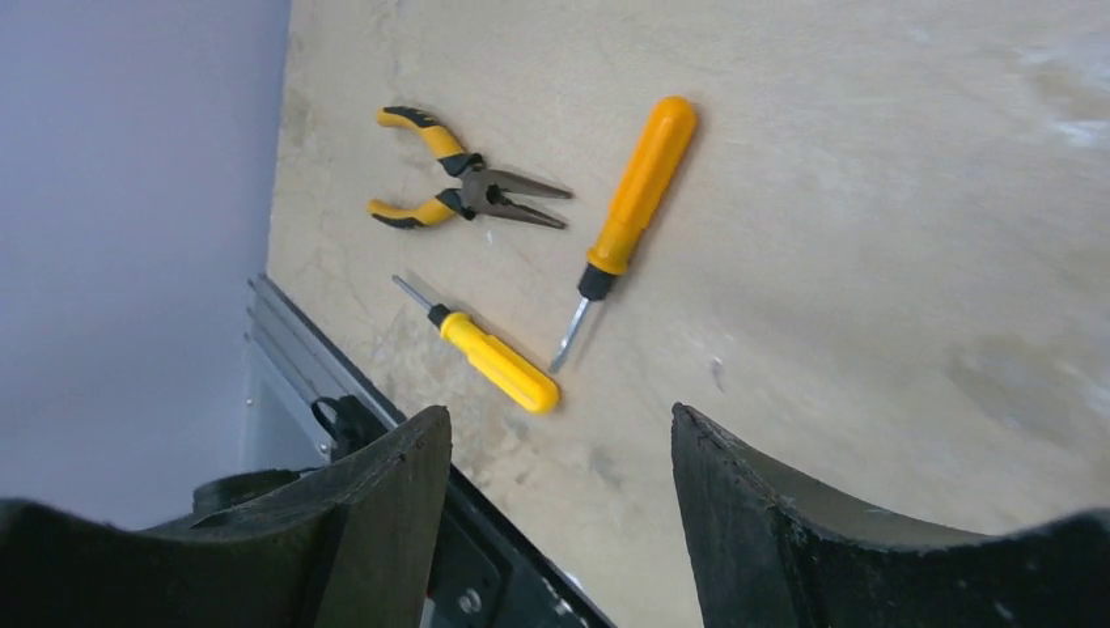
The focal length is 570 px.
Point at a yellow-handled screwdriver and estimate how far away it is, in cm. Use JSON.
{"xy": [668, 131], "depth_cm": 21.7}
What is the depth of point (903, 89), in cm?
17.4
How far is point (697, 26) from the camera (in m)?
0.219
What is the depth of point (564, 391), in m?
0.283
